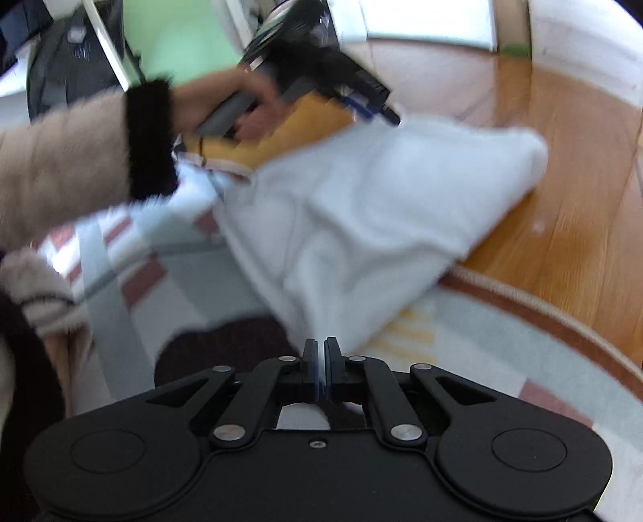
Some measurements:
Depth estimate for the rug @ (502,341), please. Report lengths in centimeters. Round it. The camera is 18 cm from the rug @ (502,341).
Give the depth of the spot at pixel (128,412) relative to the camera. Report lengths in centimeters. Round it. It's 6 cm away.
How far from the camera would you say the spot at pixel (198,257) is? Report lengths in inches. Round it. It's roughly 11 in from the lens.
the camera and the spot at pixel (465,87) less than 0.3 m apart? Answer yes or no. No
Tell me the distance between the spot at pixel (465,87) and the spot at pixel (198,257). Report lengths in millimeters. Roughly 572 mm.
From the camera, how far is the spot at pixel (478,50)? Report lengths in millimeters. 658 mm from the camera.
